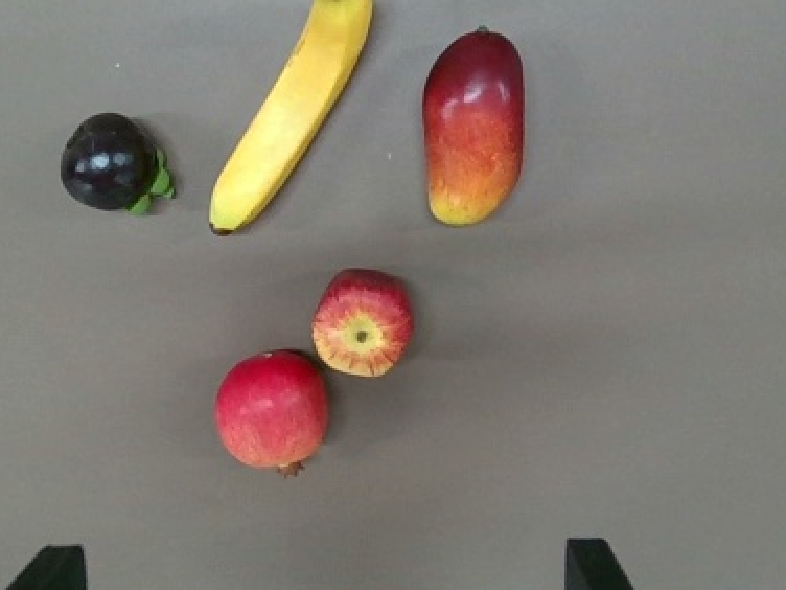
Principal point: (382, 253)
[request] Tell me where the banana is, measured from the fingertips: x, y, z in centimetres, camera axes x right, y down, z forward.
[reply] -2.1, -19.3, 33.2
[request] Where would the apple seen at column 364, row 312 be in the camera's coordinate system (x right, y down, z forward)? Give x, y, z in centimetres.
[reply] -1.1, 3.7, 51.6
